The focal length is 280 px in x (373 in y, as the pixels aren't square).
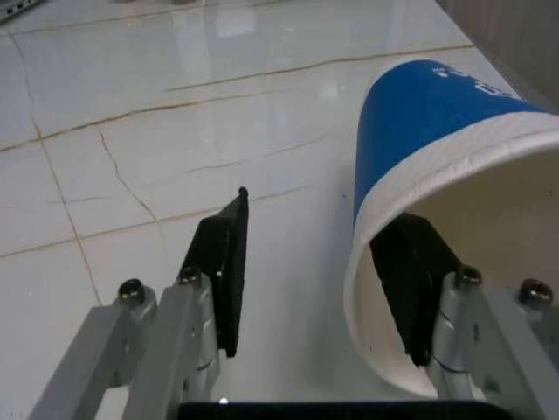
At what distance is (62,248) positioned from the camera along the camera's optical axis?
0.561 ft

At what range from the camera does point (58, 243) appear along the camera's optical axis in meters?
0.174

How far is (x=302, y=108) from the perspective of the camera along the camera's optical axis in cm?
24.8

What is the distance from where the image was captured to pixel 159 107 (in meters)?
0.265

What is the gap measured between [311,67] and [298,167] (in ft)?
0.425

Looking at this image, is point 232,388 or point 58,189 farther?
point 58,189

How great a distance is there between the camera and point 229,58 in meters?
0.320

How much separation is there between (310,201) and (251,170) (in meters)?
0.049

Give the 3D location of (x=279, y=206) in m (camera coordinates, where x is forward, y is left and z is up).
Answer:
(0.182, -0.001, 0.002)

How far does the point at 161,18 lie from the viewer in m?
0.415

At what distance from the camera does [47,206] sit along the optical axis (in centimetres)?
19.4

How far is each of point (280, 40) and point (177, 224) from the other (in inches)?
9.39

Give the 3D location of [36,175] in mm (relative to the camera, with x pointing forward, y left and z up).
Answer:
(215, 186, 20)

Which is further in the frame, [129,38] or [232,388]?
[129,38]

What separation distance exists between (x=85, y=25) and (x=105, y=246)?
0.384 m

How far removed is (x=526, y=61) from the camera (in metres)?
0.908

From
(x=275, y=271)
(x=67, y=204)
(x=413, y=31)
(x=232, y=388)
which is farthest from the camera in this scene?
(x=413, y=31)

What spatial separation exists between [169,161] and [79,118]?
118mm

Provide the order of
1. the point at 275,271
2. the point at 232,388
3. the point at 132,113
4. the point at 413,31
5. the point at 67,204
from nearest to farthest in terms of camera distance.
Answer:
the point at 232,388, the point at 275,271, the point at 67,204, the point at 132,113, the point at 413,31

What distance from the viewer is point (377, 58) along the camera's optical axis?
298 millimetres

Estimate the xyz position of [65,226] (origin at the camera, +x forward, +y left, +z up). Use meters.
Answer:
(0.182, 0.138, -0.008)

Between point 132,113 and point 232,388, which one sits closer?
point 232,388

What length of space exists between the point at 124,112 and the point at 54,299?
155 mm
